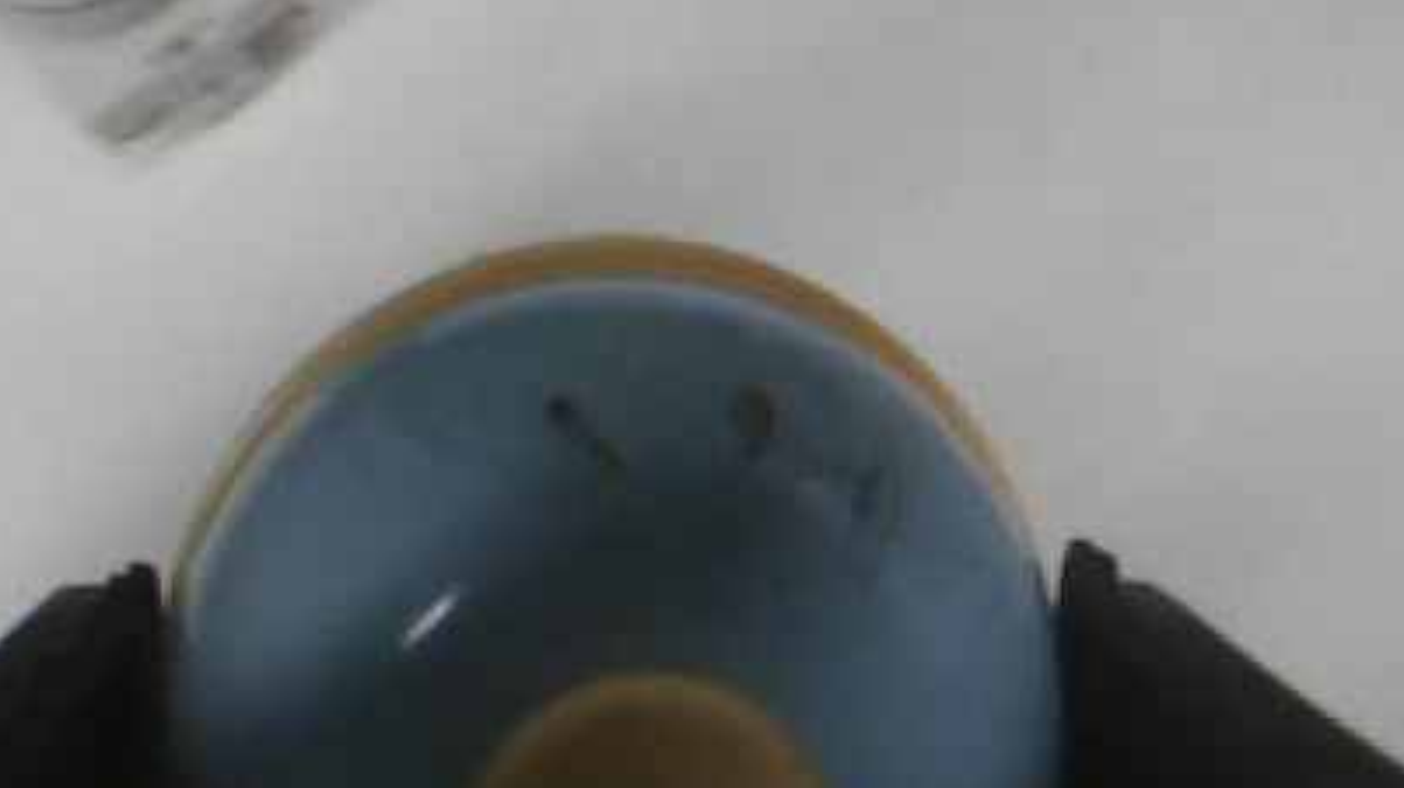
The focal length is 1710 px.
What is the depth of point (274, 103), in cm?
24.4
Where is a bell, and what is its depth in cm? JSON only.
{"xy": [614, 719], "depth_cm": 9.2}
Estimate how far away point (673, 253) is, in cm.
10.9
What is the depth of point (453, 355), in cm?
10.0
